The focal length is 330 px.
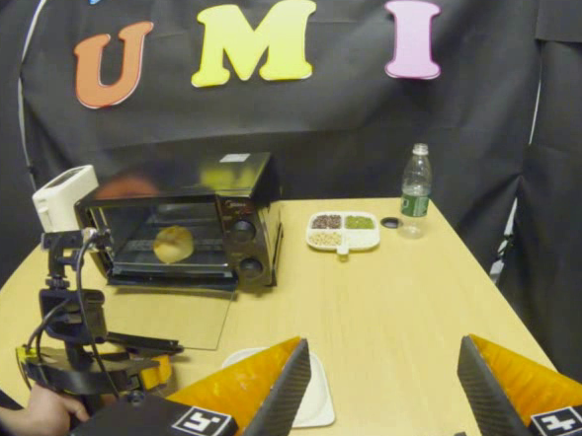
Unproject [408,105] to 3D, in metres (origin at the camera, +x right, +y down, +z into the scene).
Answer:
(0.324, -0.380, 0.822)

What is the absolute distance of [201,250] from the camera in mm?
567

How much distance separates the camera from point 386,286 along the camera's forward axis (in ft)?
1.631

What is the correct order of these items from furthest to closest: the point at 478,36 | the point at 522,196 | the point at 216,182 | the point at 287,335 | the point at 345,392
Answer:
the point at 522,196
the point at 478,36
the point at 216,182
the point at 287,335
the point at 345,392

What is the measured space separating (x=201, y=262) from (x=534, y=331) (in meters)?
1.037

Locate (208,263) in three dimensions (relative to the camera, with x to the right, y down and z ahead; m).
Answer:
(-0.145, 0.087, 0.529)

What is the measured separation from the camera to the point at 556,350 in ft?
2.098

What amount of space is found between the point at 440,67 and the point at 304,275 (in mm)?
775

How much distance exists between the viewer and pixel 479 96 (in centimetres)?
78.0

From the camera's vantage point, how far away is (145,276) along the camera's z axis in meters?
0.526

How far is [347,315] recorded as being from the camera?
45.1 cm

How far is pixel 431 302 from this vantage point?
445mm

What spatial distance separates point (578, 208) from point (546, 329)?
1.534 ft

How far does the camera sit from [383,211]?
28.82 inches

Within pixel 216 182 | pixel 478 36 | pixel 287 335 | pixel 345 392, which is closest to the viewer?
pixel 345 392

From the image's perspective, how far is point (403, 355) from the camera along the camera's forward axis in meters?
0.365

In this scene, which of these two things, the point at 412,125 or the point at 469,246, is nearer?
the point at 412,125

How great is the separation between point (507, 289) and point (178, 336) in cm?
110.9

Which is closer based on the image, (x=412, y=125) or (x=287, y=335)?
(x=287, y=335)

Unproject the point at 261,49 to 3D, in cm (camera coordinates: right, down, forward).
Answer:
(-12.5, -55.7, 81.8)

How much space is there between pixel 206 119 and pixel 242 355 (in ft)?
2.479

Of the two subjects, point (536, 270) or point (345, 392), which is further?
point (536, 270)

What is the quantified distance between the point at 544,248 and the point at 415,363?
74.4 centimetres
